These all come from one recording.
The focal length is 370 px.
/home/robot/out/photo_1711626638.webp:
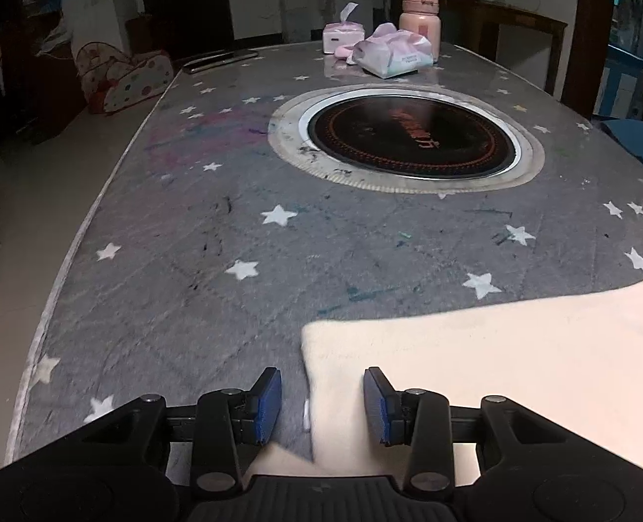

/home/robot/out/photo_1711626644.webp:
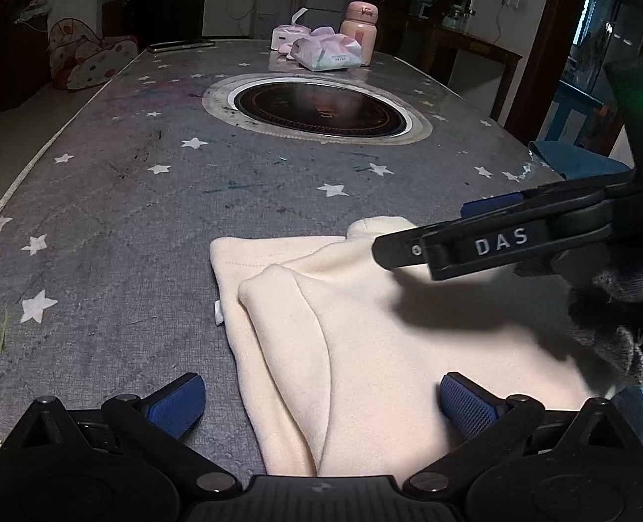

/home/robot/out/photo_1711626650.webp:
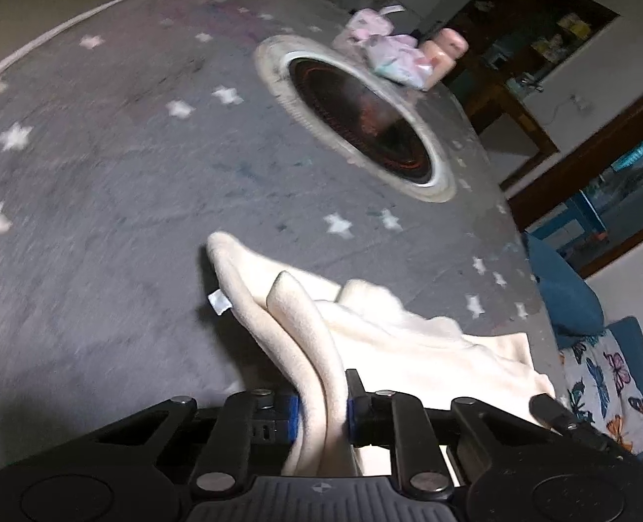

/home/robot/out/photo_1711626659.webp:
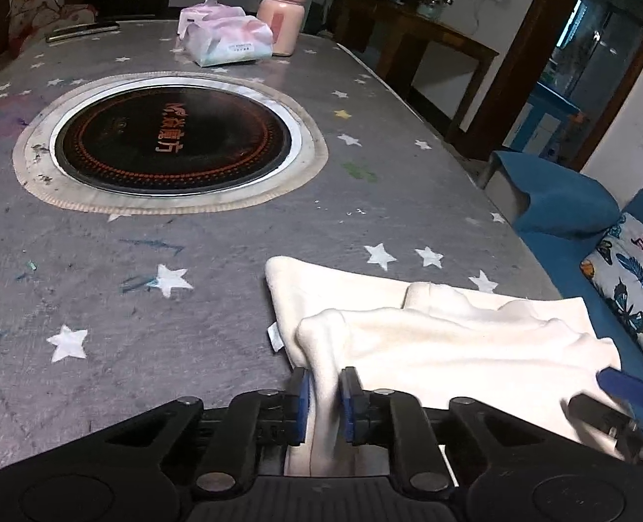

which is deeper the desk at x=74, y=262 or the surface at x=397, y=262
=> the surface at x=397, y=262
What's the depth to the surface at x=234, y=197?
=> approx. 26.5 cm
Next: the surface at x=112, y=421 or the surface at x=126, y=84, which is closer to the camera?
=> the surface at x=112, y=421
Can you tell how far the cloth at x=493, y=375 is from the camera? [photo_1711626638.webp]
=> approx. 16.2 cm
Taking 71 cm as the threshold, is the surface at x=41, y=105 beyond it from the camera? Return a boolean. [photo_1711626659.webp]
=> false
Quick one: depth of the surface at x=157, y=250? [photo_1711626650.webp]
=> approx. 17.7 cm
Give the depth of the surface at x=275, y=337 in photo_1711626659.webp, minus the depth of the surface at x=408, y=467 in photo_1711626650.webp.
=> 12.0 cm
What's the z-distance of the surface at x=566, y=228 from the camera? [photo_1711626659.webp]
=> approx. 106.1 cm
